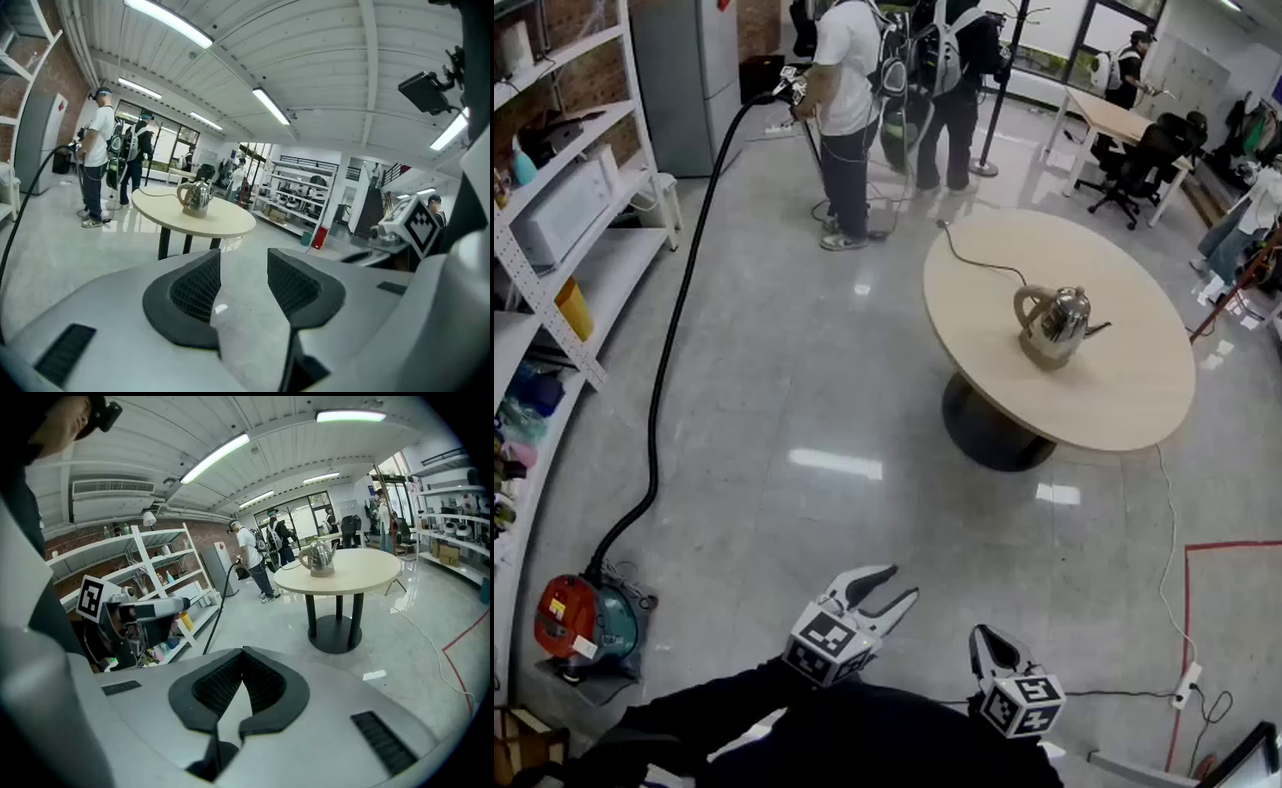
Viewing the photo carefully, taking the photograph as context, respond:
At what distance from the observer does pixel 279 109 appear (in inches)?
84.72

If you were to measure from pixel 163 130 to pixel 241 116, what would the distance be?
125.51 inches

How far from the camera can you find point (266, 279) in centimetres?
144.0

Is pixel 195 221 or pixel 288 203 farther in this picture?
pixel 288 203

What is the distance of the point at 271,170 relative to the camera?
405.9 cm

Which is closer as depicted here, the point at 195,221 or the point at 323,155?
the point at 195,221

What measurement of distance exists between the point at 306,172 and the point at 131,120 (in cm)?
607.4

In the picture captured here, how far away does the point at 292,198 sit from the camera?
365.0 centimetres

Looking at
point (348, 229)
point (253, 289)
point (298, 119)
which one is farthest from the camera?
point (348, 229)

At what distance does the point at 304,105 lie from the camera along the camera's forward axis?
7.233 ft

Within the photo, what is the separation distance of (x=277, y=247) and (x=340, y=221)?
586.8 centimetres

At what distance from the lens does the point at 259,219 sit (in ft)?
13.281

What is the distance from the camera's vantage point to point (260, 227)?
10.981 feet

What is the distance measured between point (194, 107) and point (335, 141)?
4.536 meters

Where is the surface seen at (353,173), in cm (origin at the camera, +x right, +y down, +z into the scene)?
(691.4, -132.7, 689.6)

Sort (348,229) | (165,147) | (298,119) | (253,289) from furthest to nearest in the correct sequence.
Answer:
(348,229), (165,147), (298,119), (253,289)

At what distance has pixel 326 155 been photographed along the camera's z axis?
21.127 feet

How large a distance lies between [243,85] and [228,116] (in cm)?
180.8

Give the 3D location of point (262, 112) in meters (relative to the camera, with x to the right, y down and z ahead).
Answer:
(0.469, -2.209, 3.072)

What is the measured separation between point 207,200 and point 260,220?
3.315 m

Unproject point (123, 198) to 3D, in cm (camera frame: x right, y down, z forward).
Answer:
(-218.2, 8.6, 186.1)

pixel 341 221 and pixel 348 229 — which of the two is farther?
pixel 341 221

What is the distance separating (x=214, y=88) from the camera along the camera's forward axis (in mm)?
2437
